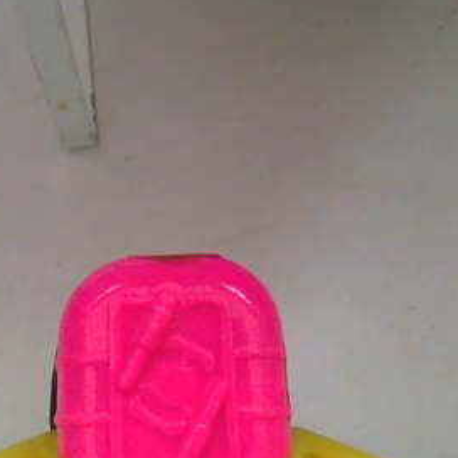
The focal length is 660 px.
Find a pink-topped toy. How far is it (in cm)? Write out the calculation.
Location: (169, 398)
Edge pixels: (54, 396), (287, 390)
Apparent size = sqrt((287 - 54)^2 + (396 - 390)^2) = 233 px
True size: about 2.5 cm
Distance from the camera = focal length * true size / apparent size = 660 * 2.5 / 233 = 7.1 cm
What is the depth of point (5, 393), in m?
0.22
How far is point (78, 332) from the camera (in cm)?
7.2
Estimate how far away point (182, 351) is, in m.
0.07
